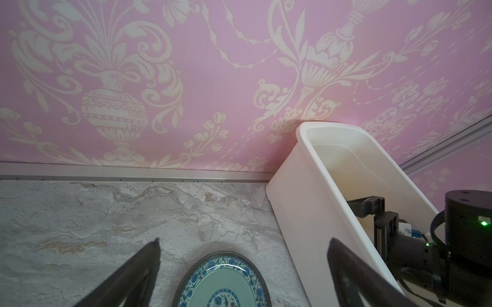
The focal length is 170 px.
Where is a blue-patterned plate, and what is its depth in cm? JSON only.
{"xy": [223, 284], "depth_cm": 27.4}
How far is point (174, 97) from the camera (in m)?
0.252
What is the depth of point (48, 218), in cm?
24.5
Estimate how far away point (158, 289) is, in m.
0.245
